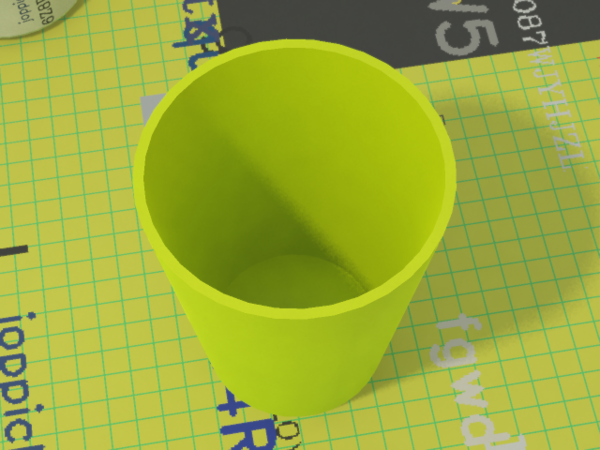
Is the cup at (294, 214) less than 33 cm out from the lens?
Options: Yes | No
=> No
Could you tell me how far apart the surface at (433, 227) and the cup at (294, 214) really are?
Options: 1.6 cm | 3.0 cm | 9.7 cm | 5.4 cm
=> 9.7 cm
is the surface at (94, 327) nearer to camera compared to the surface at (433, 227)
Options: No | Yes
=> No
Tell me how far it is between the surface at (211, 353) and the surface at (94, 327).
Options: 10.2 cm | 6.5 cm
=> 6.5 cm
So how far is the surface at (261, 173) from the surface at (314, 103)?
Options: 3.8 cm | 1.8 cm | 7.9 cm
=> 3.8 cm
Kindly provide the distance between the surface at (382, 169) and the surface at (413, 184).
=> 1.8 cm
